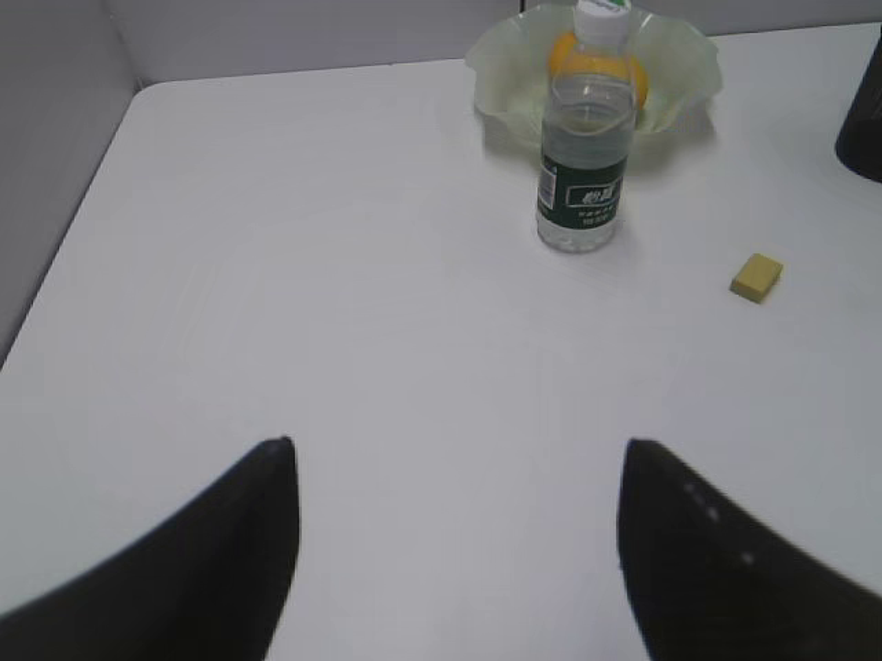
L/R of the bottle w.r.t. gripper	right
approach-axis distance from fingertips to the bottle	334mm
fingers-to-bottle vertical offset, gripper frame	up by 17mm
